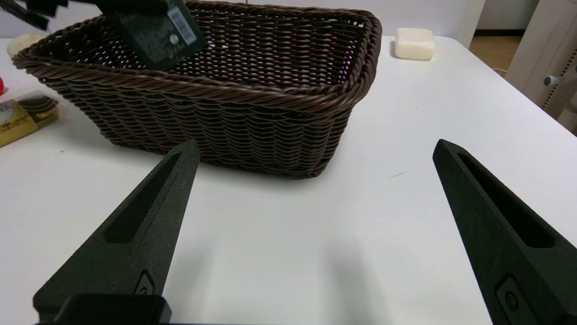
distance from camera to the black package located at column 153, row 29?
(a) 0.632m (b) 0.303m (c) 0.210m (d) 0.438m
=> (b) 0.303m
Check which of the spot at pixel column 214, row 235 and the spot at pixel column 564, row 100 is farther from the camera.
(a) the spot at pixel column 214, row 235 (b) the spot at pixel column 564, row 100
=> (b) the spot at pixel column 564, row 100
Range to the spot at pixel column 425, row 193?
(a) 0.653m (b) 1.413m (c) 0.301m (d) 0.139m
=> (c) 0.301m
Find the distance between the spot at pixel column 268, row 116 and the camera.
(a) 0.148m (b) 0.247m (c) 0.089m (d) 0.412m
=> (b) 0.247m
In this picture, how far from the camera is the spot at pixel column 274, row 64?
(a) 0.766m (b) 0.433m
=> (b) 0.433m
